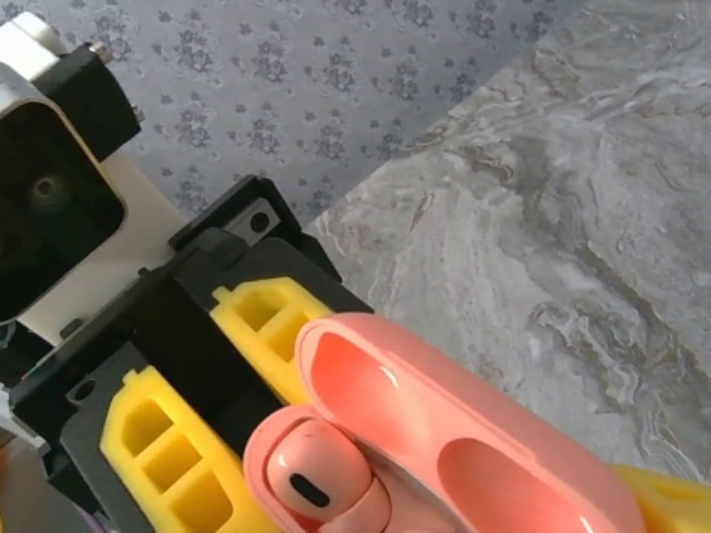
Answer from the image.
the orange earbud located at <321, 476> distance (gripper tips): 0.7 centimetres
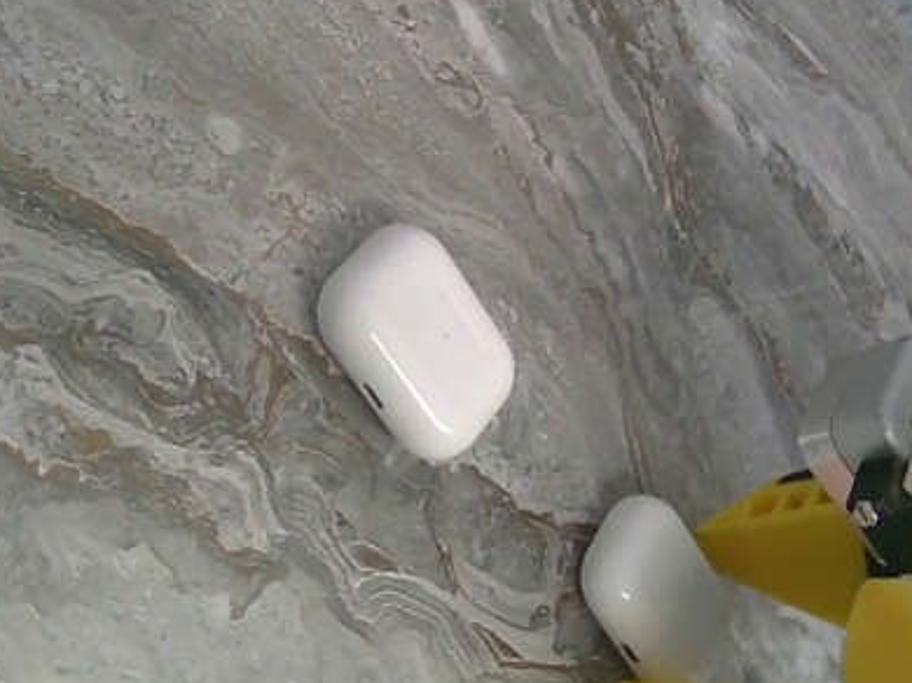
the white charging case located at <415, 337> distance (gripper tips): 14.4 centimetres
